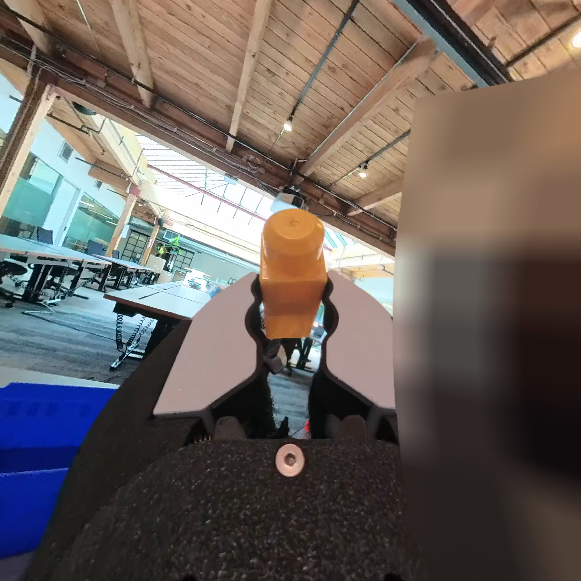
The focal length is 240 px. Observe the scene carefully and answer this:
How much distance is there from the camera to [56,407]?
42.1cm

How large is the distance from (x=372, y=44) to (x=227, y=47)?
1508 millimetres

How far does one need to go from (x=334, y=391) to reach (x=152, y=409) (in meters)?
0.049

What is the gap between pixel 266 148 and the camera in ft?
13.322

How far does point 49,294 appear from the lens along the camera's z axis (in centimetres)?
348.7

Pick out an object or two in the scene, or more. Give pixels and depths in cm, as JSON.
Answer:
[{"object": "blue bin", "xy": [34, 424], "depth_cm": 40.7}, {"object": "orange mega block", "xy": [292, 276], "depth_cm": 11.2}]

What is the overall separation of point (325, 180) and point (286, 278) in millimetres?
4744

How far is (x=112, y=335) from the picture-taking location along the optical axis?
3075 millimetres

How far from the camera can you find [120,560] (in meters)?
0.038

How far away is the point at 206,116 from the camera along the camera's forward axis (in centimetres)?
376.5

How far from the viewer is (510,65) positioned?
6.240 ft

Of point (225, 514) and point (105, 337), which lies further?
point (105, 337)

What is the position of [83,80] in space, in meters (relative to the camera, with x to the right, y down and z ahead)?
(-2.827, -2.868, 3.332)

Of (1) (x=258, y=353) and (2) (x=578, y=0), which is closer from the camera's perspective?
(1) (x=258, y=353)

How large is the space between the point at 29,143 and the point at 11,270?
76.31 inches

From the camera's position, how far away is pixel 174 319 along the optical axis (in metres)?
1.741

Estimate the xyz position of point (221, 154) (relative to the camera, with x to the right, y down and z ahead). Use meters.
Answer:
(-1.139, -2.235, 4.015)
